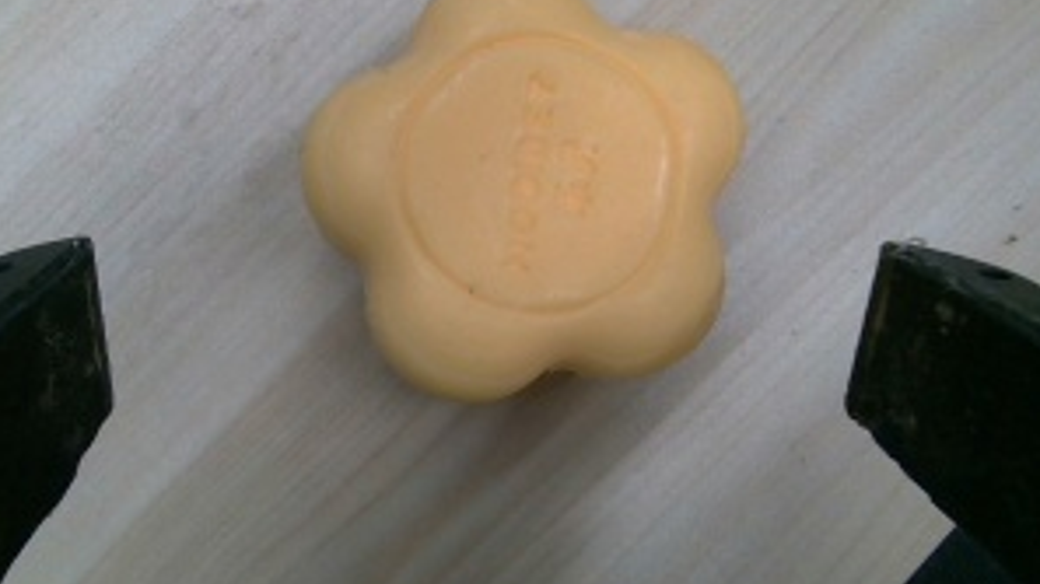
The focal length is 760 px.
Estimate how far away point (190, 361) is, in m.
0.133
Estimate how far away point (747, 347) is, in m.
0.136
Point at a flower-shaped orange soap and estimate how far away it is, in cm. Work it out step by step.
Location: (520, 208)
Opposite edges: (312, 212), (740, 141)
Size in pixels = √((740 − 312)² + (212 − 141)²) = 434 px
Physical size ≈ 6.1 cm
Distance from the camera = focal length × physical size / size in pixels = 760 × 6.1 / 434 = 10.7 cm
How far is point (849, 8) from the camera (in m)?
0.140
